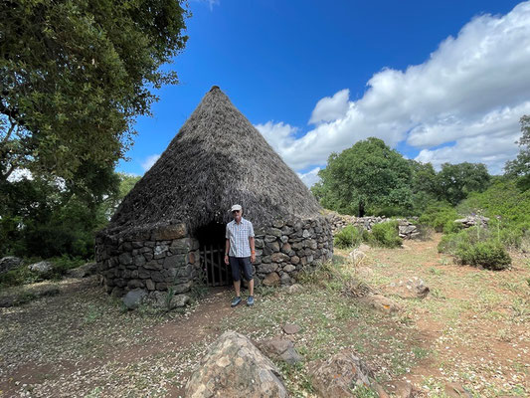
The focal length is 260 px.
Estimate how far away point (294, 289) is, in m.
5.62
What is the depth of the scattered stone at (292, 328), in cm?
395.5
